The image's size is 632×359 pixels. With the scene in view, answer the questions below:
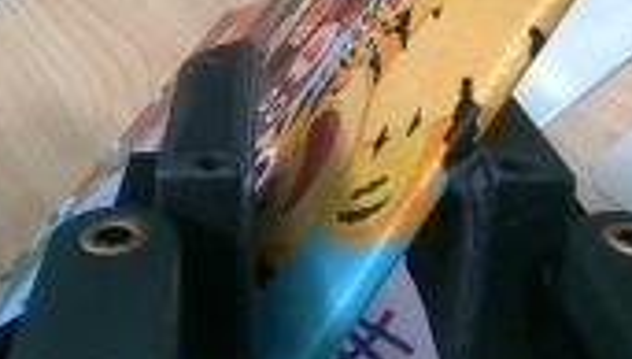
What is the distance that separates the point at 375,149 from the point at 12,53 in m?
0.433

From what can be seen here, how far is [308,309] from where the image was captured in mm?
85

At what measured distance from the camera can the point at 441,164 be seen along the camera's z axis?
0.082 meters

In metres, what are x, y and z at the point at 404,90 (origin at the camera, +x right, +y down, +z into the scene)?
(0.010, -0.011, 0.096)

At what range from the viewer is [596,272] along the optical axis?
0.071 meters

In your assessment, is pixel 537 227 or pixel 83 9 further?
pixel 83 9

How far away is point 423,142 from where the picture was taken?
3.35 inches

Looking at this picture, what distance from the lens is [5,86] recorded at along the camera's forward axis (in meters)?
0.452

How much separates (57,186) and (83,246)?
12.81 inches

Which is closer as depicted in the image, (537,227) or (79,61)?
(537,227)

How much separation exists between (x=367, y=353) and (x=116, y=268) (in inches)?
8.13

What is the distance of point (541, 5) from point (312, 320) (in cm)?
4.0

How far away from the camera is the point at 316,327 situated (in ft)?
0.269

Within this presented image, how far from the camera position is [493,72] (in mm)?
83

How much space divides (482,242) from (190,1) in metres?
0.378

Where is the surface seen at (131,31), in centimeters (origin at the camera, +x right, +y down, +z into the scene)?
(-10.4, -8.3, 43.9)

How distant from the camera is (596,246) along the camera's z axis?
74 mm

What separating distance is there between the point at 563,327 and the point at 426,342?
0.626 ft

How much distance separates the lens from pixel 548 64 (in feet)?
1.030

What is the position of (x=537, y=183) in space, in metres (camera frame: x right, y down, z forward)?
(0.020, 0.000, 0.077)
